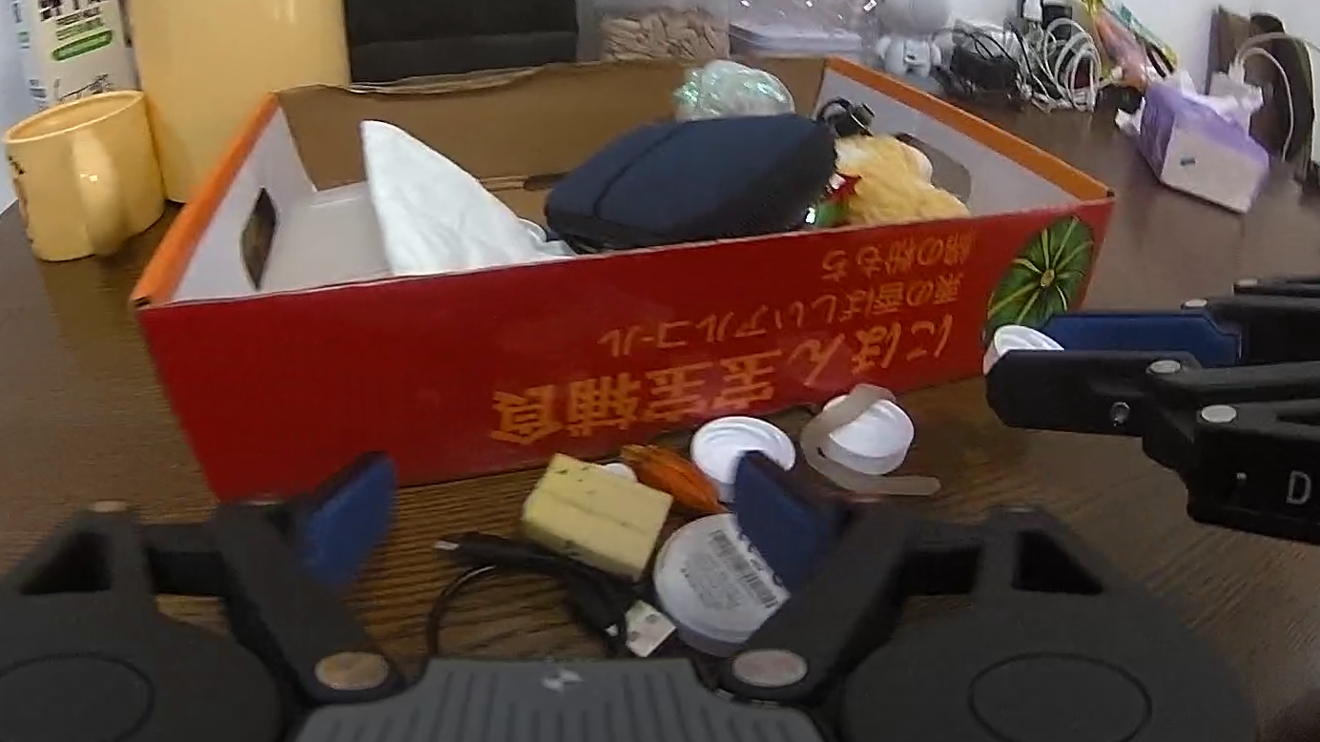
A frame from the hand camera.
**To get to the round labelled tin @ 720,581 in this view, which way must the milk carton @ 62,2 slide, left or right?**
right

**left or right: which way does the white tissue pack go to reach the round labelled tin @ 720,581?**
right

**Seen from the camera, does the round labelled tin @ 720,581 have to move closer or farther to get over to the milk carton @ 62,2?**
farther

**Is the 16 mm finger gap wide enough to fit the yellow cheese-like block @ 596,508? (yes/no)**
No

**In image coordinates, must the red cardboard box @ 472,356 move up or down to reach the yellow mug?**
up

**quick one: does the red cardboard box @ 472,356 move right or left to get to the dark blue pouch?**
right

